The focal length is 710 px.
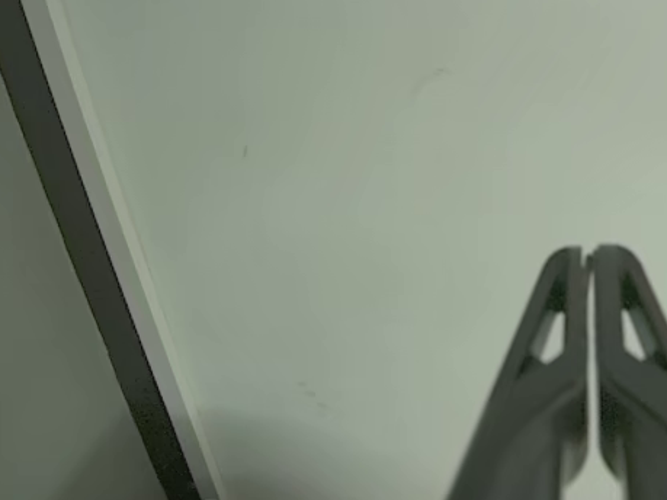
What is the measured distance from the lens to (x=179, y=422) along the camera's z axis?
2.964 feet

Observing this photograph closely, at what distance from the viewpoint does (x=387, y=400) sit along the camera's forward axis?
81.6 cm

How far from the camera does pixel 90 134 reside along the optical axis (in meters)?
0.729

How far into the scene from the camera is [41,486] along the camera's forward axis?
0.797m

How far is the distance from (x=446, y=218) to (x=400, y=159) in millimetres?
72

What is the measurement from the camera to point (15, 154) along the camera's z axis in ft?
2.448

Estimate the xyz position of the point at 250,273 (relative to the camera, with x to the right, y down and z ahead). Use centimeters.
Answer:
(-7.7, 2.3, 77.4)

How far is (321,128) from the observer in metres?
0.662

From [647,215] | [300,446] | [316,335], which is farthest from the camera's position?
[300,446]

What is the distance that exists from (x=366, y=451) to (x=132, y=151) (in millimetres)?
413

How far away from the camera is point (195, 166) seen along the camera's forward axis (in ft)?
2.374

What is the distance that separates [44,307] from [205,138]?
0.233 m

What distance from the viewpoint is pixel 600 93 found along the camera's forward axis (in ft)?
1.839

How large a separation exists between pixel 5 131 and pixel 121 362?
277 mm

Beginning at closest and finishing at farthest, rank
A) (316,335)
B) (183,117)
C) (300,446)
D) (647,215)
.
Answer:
(647,215) → (183,117) → (316,335) → (300,446)

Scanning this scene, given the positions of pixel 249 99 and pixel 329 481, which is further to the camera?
pixel 329 481

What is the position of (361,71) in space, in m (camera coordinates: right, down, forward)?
(0.023, -0.152, 0.621)

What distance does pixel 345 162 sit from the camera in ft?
2.207

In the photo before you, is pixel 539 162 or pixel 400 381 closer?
pixel 539 162

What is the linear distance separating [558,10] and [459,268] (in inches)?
10.58

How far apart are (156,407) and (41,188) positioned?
280 mm

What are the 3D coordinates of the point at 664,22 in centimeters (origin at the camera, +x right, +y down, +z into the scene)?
(25.6, -18.3, 51.4)
